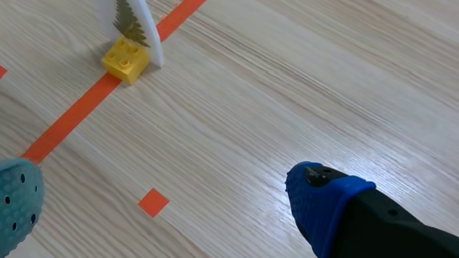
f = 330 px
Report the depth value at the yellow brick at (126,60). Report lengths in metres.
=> Around 0.308 metres.
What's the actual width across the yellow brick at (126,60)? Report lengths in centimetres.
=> Around 3.6 centimetres.
